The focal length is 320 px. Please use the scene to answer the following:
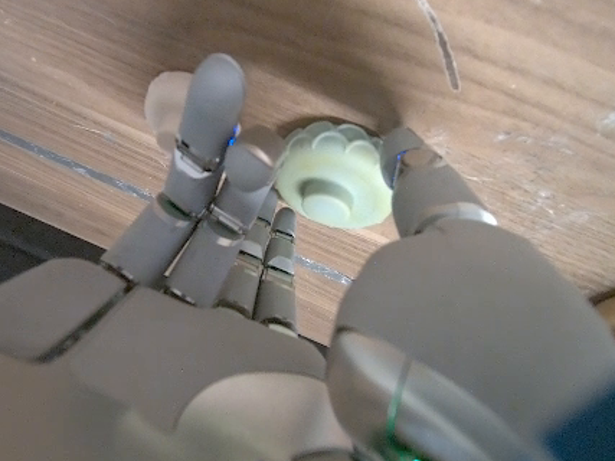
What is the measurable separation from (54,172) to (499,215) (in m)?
0.361

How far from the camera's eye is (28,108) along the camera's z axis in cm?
20.6

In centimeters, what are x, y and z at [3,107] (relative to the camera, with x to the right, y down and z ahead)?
(-23.2, -8.7, 21.4)

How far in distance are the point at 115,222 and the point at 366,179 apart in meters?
0.320

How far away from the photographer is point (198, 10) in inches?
4.72

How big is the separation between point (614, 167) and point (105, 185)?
326 millimetres

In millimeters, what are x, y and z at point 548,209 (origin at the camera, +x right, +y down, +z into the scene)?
(103, -8, 159)

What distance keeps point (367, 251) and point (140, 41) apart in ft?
0.586

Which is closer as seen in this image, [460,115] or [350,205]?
[460,115]

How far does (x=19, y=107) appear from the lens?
0.207m

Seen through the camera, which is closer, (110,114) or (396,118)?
(396,118)

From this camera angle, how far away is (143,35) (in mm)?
135

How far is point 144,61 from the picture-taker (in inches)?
5.74

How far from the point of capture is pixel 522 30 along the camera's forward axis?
0.341 ft

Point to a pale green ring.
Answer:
[333, 179]

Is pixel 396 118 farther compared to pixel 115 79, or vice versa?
pixel 115 79

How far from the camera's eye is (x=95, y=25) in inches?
5.35

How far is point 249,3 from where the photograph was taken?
0.373 feet
